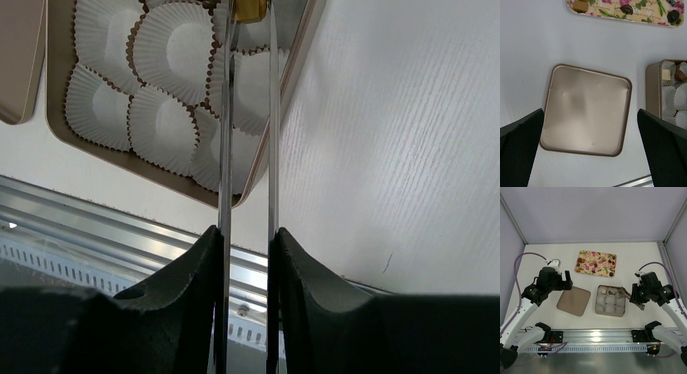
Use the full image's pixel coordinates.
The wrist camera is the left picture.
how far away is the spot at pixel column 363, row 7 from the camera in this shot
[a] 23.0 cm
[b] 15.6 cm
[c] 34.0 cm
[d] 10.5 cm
a
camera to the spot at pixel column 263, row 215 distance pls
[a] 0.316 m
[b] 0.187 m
a
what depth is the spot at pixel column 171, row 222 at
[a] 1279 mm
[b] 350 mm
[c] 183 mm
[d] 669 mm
b
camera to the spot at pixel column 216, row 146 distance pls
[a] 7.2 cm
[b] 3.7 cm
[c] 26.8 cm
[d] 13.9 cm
c
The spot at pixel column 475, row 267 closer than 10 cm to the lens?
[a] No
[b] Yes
a
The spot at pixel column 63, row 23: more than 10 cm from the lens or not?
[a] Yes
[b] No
a
